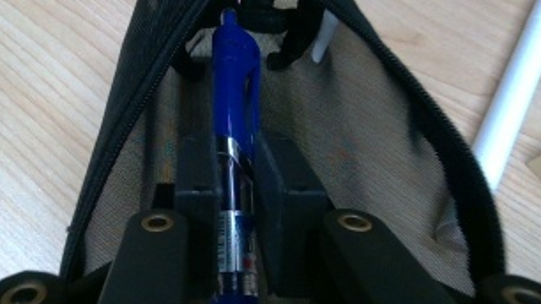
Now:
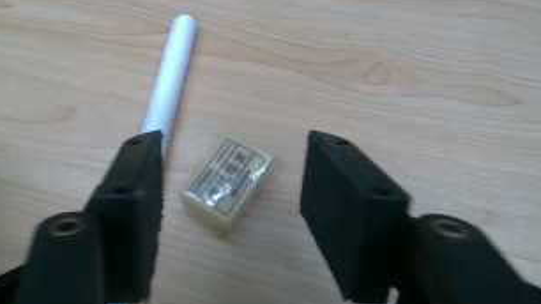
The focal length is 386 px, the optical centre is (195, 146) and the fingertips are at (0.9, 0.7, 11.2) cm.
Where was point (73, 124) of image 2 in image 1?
[419, 50]
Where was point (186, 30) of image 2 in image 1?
out of view
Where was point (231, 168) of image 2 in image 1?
out of view
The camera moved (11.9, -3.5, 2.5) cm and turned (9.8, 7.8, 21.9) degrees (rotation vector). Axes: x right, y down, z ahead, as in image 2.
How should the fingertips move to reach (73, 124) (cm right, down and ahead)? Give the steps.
Same point in image 1: (419, 50)
Lens distortion: small
Without the rotation = (419, 50) rotated by (-9.8, -7.8, -21.9) degrees = (313, 61)
Shift in x = 313 − 73 = 240 px
Pixels from centre = 313 − 195 = 118 px
Depth = (focal length × move right − pixels from centre × move ahead) / shift = (386 × 11.9 − 118 × 2.5) / 240 = (4593.4 − 295) / 240 = 4298.4 / 240 = 17.9 cm
Right of the camera = (x − centre x) × depth / focal length = (73 − 195) × 17.9 / 386 = -5.7 cm
Down from the camera = (y − centre y) × depth / focal length = (124 − 146) × 17.9 / 386 = -1.0 cm
Offset = (right, down, depth) − fingertips = (-5.7, -1.0, 17.9) − (0.9, 0.7, 11.2) = (-6.6, -1.7, 6.7) cm
Between the fingers? no
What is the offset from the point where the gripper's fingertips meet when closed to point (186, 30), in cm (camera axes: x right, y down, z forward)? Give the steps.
Same point in image 1: out of view, so can't triangulate
Estimated depth ≈ 18.7 cm
Right of the camera = (x − centre x) × depth / focal length = (186 − 195) × 18.7 / 386 = -0.4 cm
Down from the camera = (y − centre y) × depth / focal length = (30 − 146) × 18.7 / 386 = -5.6 cm
Offset = (right, down, depth) − fingertips = (-0.4, -5.6, 18.7) − (0.9, 0.7, 11.2) = (-1.3, -6.3, 7.5) cm
Between the fingers? no
